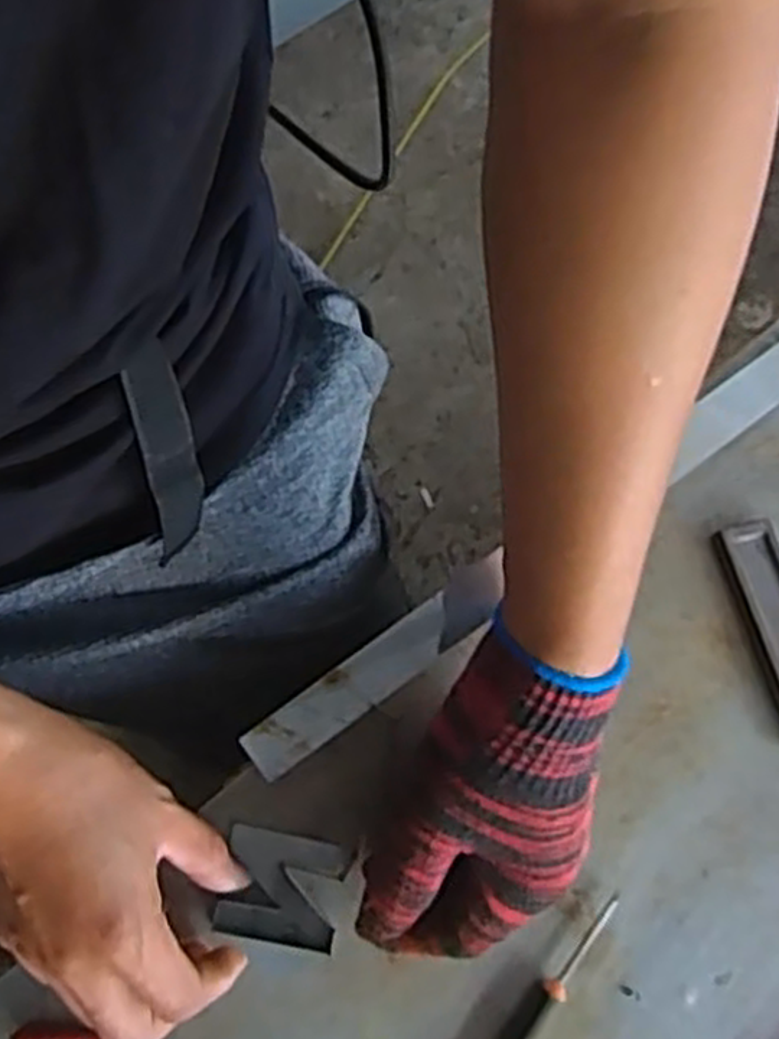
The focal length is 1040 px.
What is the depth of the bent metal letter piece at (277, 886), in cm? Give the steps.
Edge pixels: (208, 911), (334, 936)
Real size ≈ 5.9 cm
Apparent size = √((334 - 208)² + (936 - 911)²) = 128 px
Depth = focal length · real size / apparent size = 1040 · 5.9 / 128 = 47.9 cm
